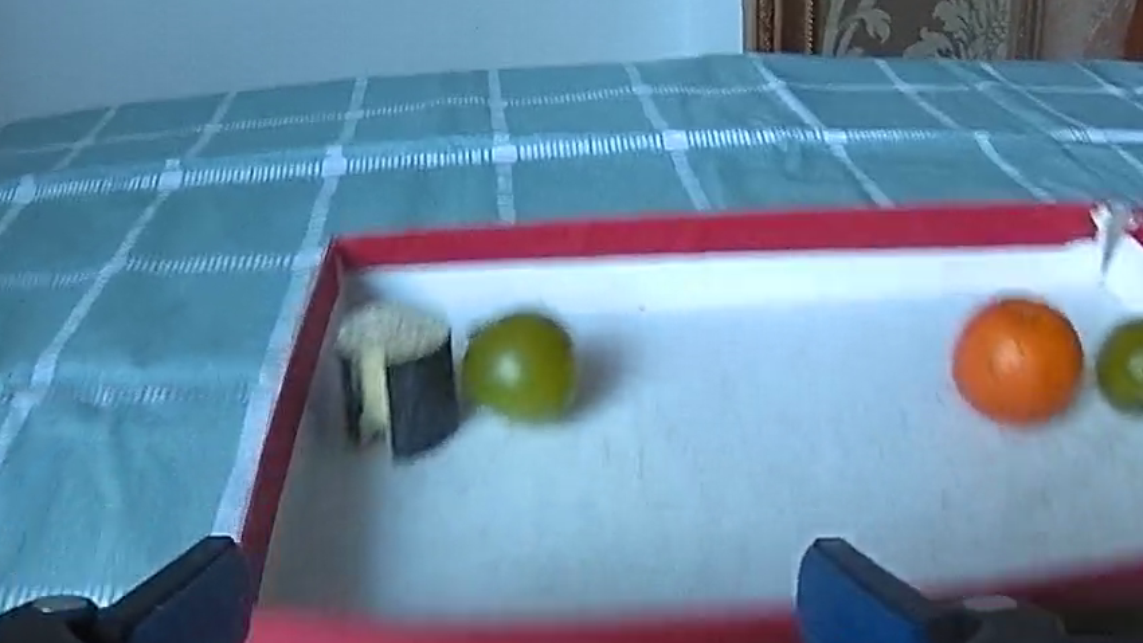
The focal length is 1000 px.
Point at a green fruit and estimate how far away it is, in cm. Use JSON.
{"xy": [521, 363], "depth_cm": 28.5}
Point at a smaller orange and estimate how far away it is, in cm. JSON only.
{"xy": [1021, 357], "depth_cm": 27.5}
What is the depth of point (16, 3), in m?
0.732
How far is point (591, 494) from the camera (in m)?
0.269
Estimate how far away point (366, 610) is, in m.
0.234
